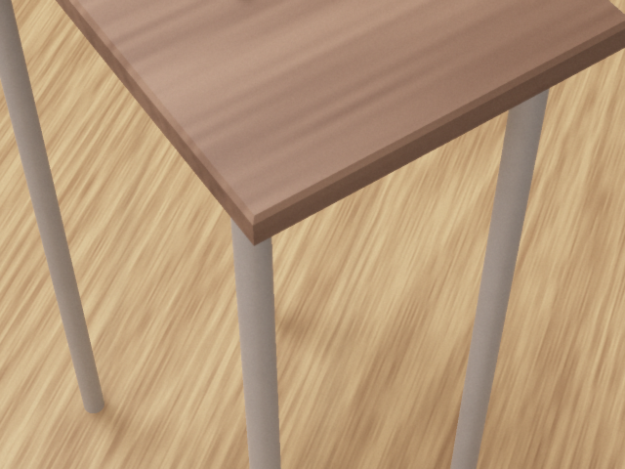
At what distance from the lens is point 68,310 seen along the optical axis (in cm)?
47.8

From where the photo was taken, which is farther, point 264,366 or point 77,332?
point 77,332

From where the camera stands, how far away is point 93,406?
20.85 inches

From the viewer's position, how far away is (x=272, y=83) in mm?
264

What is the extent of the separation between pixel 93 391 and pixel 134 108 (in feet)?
0.499

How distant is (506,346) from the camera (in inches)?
21.69

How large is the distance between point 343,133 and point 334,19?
0.095 feet

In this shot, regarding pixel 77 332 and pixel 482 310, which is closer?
pixel 482 310

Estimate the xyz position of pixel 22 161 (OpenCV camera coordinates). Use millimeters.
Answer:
(-85, -21, 418)

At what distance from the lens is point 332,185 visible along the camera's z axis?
252mm

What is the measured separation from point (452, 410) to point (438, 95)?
0.945ft

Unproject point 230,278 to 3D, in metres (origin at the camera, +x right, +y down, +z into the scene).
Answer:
(-0.032, 0.018, 0.570)

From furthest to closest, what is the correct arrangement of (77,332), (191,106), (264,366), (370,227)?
1. (370,227)
2. (77,332)
3. (264,366)
4. (191,106)

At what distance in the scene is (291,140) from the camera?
256 mm

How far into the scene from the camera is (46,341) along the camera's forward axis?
55.2cm

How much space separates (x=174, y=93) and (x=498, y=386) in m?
0.305

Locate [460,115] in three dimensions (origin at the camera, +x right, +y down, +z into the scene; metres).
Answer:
(0.027, -0.022, 0.261)

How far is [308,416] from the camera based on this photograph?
1.747 ft

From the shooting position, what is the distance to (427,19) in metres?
0.274

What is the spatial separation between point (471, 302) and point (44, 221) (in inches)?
7.61

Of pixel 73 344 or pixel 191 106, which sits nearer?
pixel 191 106

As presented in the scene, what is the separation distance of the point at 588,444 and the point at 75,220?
0.735 feet

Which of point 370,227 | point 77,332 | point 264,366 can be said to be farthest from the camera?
point 370,227
